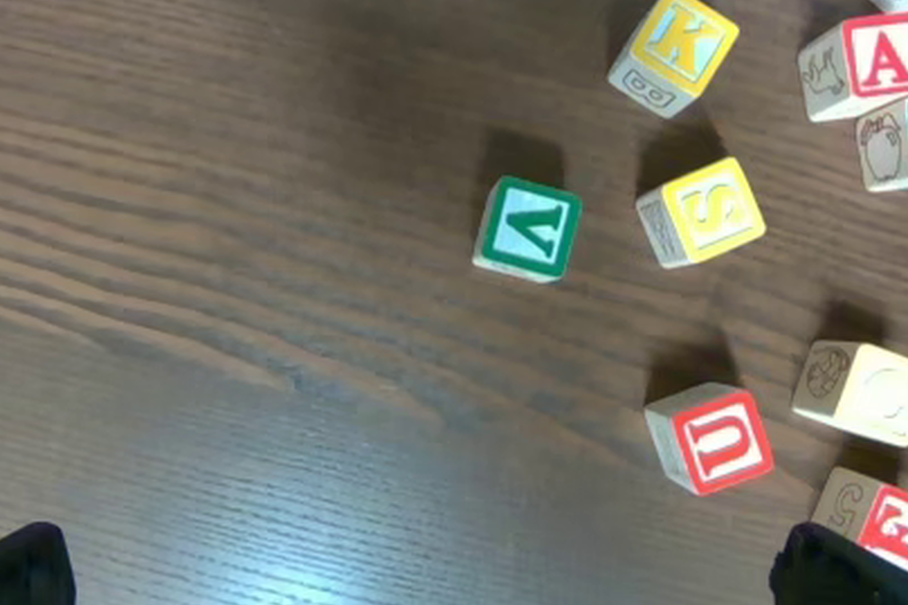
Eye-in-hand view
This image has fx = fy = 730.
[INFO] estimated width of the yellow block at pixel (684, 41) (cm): 3.1
